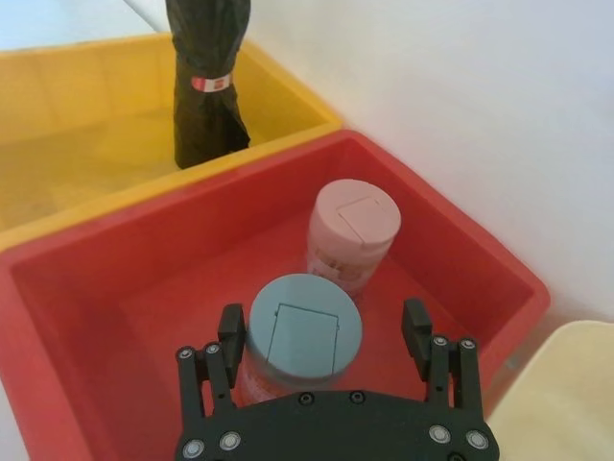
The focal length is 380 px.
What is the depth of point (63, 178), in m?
0.288
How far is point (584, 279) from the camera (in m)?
0.215
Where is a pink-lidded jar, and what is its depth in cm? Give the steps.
Position in the image: (354, 231)
Opposite edges: (312, 214), (386, 253)
Size in pixels = √((386 − 312)² + (253 − 214)²) = 84 px
True size ≈ 4.6 cm
Depth = focal length × true size ÷ size in pixels = 380 × 4.6 ÷ 84 = 20.8 cm
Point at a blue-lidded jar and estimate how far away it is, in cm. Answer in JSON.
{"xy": [305, 331], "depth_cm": 14.6}
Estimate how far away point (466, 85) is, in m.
0.221
